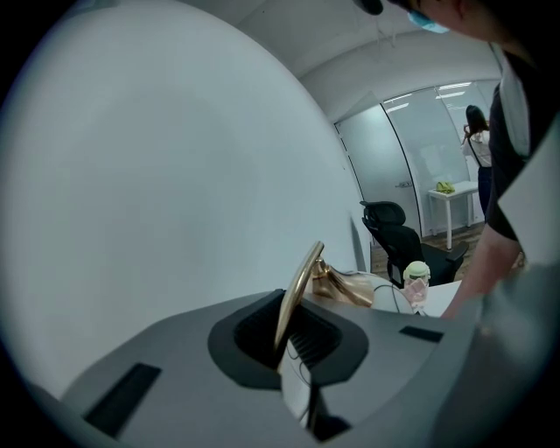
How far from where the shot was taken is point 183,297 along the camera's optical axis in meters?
0.113

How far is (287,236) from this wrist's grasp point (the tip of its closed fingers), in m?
0.174

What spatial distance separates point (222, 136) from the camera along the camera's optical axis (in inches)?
8.14

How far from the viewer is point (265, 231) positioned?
0.237 metres

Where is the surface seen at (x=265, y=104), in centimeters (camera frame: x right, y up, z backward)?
(-5.3, 41.0, -36.0)

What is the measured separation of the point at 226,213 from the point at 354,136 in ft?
7.653

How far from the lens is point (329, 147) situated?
3.105ft

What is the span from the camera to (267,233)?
0.240 meters

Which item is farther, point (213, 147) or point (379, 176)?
point (379, 176)

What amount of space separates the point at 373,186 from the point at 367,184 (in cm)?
11.3

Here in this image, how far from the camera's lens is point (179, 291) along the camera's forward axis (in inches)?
4.41

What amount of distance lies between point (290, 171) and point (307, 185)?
0.095 metres

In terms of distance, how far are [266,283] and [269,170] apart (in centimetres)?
23.6

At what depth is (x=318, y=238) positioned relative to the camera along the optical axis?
1.306ft

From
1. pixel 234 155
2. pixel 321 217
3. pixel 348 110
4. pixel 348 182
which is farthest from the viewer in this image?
pixel 348 110

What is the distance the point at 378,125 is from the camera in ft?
4.214

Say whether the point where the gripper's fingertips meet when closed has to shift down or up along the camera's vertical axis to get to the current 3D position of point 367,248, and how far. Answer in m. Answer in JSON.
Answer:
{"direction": "down", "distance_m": 0.256}

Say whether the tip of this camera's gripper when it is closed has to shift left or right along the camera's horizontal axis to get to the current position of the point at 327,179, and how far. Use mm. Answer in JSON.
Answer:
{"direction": "right", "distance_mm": 231}

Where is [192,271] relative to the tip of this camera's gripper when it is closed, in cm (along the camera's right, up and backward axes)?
(-11.0, -0.1, -2.0)

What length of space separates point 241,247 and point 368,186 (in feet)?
7.577

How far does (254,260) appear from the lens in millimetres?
202

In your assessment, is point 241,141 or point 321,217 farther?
point 321,217

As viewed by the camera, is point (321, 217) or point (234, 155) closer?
point (234, 155)

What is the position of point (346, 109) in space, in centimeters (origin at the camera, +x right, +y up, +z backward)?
(101.4, 178.6, -155.8)

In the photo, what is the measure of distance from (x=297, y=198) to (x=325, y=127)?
135.7cm

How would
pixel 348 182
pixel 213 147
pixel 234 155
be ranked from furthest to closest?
pixel 348 182
pixel 234 155
pixel 213 147

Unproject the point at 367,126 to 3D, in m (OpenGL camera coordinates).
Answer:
(1.220, 1.387, -1.427)
